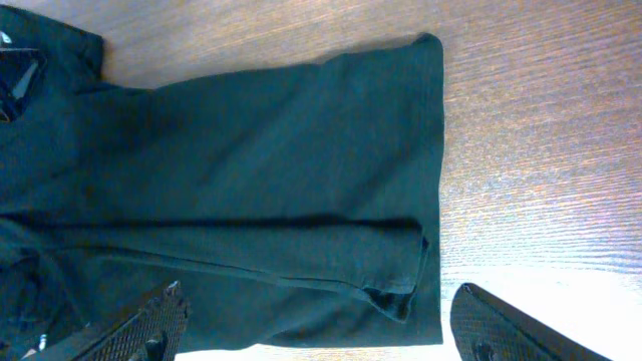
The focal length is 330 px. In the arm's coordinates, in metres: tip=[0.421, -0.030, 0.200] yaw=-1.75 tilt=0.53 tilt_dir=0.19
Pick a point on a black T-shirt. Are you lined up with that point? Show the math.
Black T-shirt: pixel (239, 184)
Spot straight below the gripper: (365, 233)
Error right in the image ≈ -0.124 m
Error up in the image ≈ 0.044 m
Image right, in the arm's axes = (cos(yaw), sin(yaw)) = (cos(-1.75), sin(-1.75)) = (-0.178, -0.984)
Image up, in the arm's axes = (-sin(yaw), cos(yaw)) = (0.984, -0.178)
Move = error right * image right + error up * image up = -0.124 * (-0.178, -0.984) + 0.044 * (0.984, -0.178) = (0.065, 0.114) m
Goal = tip + move = (0.421, -0.030) + (0.065, 0.114) = (0.486, 0.084) m
Distance to move = sqrt(0.065^2 + 0.114^2) = 0.131 m
Lined up (within 0.02 m)? 0.131 >= 0.02, so no
